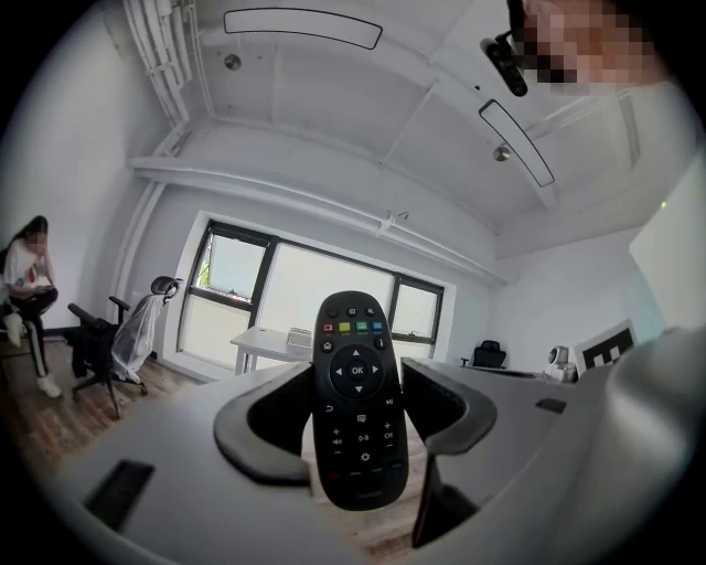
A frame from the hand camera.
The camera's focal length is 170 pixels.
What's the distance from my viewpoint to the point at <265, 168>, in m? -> approximately 1.493 m
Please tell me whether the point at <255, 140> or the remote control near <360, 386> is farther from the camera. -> the point at <255, 140>
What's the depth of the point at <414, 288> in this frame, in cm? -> approximately 239.1 cm
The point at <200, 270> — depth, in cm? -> approximately 159.3 cm
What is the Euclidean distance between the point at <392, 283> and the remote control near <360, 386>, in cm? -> approximately 226.0 cm
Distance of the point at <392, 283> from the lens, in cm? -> approximately 229.4 cm
